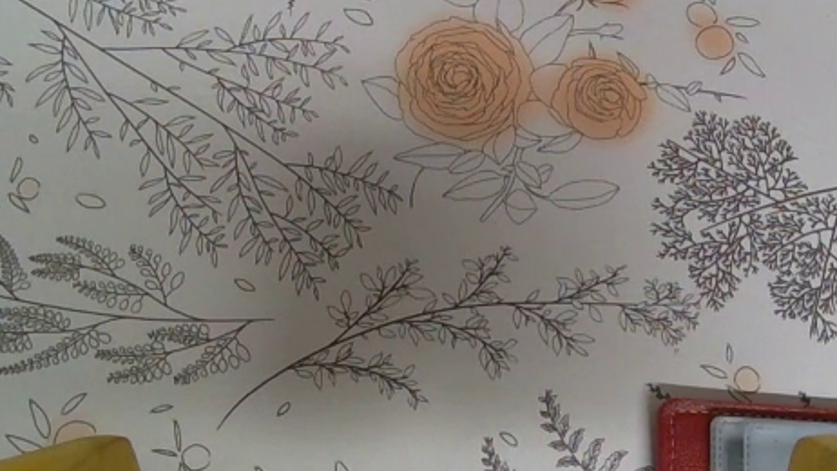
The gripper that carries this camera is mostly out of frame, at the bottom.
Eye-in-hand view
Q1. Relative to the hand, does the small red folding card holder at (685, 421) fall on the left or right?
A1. right

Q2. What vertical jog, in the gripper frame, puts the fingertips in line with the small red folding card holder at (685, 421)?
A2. down: 5.9 cm

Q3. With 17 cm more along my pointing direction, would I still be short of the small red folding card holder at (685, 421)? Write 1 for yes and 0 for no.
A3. 0

